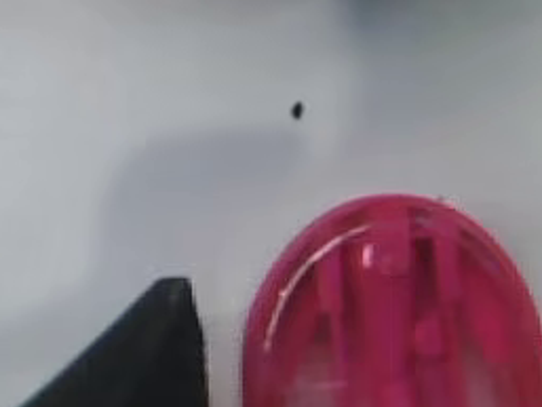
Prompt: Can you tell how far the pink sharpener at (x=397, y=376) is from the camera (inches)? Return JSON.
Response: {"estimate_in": 5.0}

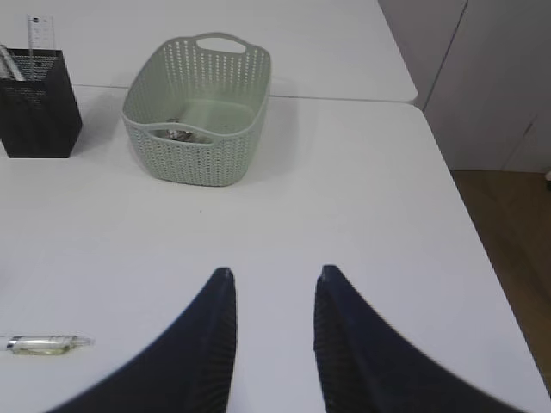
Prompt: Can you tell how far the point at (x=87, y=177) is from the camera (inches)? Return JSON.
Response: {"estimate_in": 20.0}

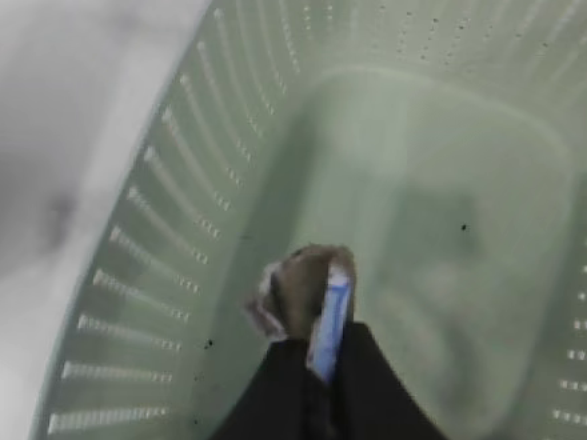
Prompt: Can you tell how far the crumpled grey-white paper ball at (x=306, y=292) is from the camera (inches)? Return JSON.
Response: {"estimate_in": 4.5}

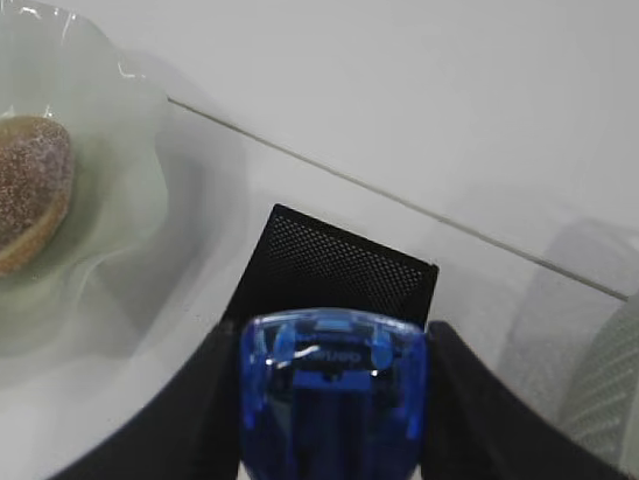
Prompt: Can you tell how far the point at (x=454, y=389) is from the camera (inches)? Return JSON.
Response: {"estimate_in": 3.5}

